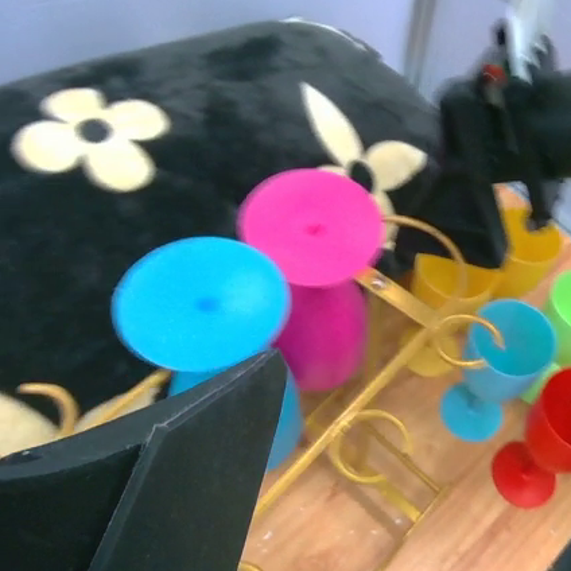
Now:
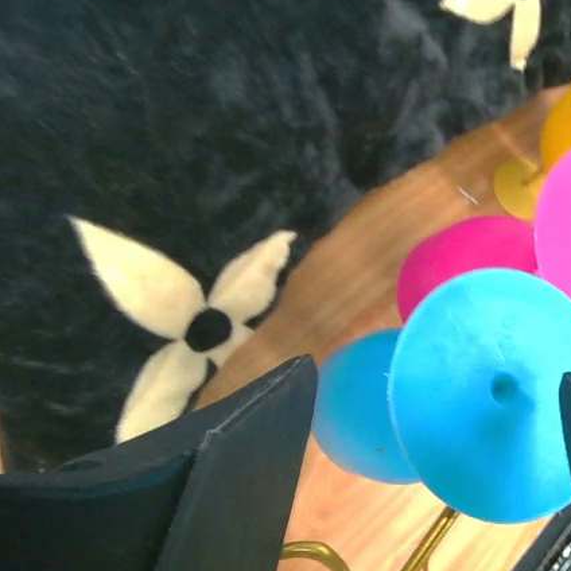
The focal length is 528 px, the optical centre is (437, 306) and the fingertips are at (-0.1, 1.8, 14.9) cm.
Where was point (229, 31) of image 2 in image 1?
[89, 239]
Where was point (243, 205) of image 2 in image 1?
[98, 363]
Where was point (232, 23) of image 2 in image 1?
[91, 233]
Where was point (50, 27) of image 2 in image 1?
out of view
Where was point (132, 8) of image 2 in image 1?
[16, 230]
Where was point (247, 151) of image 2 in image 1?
[101, 323]
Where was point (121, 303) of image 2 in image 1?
out of view
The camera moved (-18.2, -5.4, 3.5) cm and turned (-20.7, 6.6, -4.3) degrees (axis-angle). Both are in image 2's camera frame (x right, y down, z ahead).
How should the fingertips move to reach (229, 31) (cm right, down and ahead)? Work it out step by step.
In image 1: (89, 239)
Lens distortion: small
With the camera's turn undone = (89, 239) rotated by (20.7, -6.6, 4.3) degrees = (-50, -30)
Disparity in x = -50 - 229 = -279 px
Pixels from centre = -50 - 437 = -487 px
Depth = (focal length * move right - pixels from centre * move ahead) / disparity = (528 * (-18.2) - (-487) * 3.5) / (-279) = (-9609.6 - (-1704.5)) / (-279) = -7905.1 / (-279) = 28.3 cm
Right of the camera ~ -11.4 cm
Down from the camera ~ -14.9 cm
Offset = (right, down, depth) - fingertips = (-11.4, -14.9, 28.3) - (-0.1, 1.8, 14.9) = (-11.3, -16.7, 13.4) cm
Between the fingers? no
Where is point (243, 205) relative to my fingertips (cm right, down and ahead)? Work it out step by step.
In image 1: (98, 363)
Lens distortion: small
With the camera's turn undone = (98, 363) rotated by (20.7, -6.6, 4.3) degrees = (-7, 133)
Disparity in x = -7 - 243 = -250 px
Pixels from centre = -7 - 437 = -444 px
Depth = (focal length * move right - pixels from centre * move ahead) / disparity = (528 * (-18.2) - (-444) * 3.5) / (-250) = (-9609.6 - (-1554)) / (-250) = -8055.6 / (-250) = 32.2 cm
Right of the camera ~ -12.0 cm
Down from the camera ~ -6.2 cm
Offset = (right, down, depth) - fingertips = (-12.0, -6.2, 32.2) - (-0.1, 1.8, 14.9) = (-11.9, -8.0, 17.3) cm
Between the fingers? no
